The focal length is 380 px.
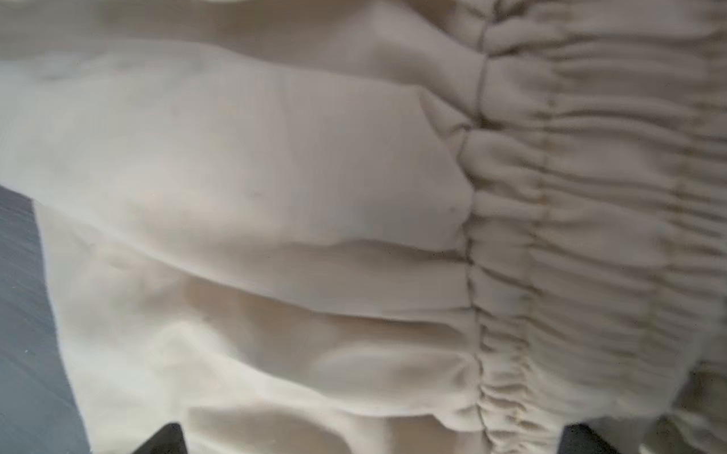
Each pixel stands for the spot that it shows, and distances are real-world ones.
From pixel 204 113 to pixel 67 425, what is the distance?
0.299 m

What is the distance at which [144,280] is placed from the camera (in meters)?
0.134

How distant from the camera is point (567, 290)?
82mm

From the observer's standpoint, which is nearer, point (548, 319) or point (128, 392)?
point (548, 319)

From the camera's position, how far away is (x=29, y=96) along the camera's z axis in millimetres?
109

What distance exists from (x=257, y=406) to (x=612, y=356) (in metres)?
0.103

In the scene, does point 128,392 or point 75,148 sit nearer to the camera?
point 75,148

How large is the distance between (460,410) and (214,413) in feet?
0.273

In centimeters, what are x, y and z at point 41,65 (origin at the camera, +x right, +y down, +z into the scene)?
(-8.7, -4.1, 10.8)

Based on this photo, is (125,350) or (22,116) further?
(125,350)

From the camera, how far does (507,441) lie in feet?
0.327

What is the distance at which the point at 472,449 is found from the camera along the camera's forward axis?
0.106m

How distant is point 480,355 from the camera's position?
95 mm

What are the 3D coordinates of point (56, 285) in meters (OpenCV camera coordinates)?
(-0.122, 0.022, 0.161)

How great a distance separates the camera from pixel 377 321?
10.3 centimetres

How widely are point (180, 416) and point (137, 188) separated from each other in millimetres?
82

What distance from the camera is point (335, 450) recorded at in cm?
11.9
